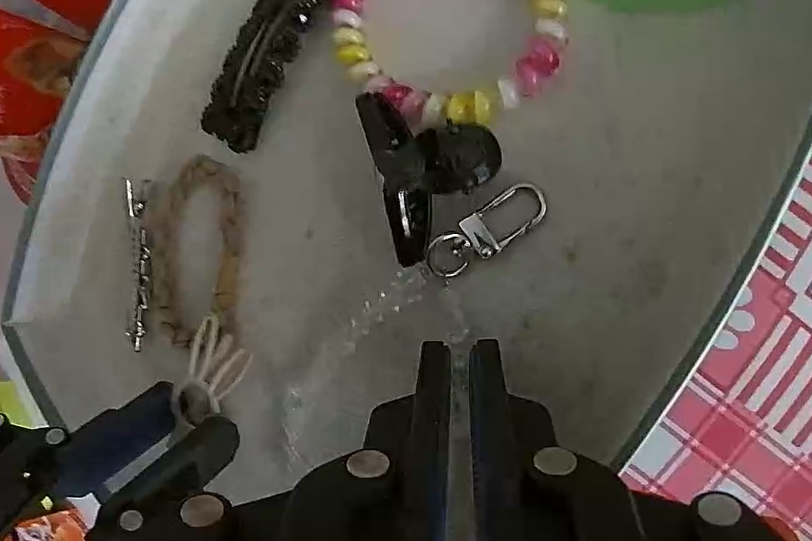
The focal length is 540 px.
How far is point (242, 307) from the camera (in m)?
0.154
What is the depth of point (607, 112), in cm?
12.1
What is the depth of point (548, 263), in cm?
12.3
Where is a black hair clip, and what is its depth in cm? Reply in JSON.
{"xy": [267, 40], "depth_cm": 15.2}
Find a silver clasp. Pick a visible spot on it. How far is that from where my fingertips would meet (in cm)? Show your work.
Where the fingertips would meet: at (458, 371), depth: about 12.9 cm
Silver clasp: at (466, 244), depth: about 12.9 cm
Forward = object depth - fingertip depth = 12.9 - 12.9 = 0.0 cm
Right of the fingertips: about 0.2 cm
Down from the fingertips: about -3.1 cm
Total distance = sqrt(forward^2 + right^2 + down^2) = sqrt(0.0^2 + 0.2^2 + (-3.1)^2) = 3.1 cm
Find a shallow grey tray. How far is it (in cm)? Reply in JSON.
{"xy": [674, 130], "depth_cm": 11.6}
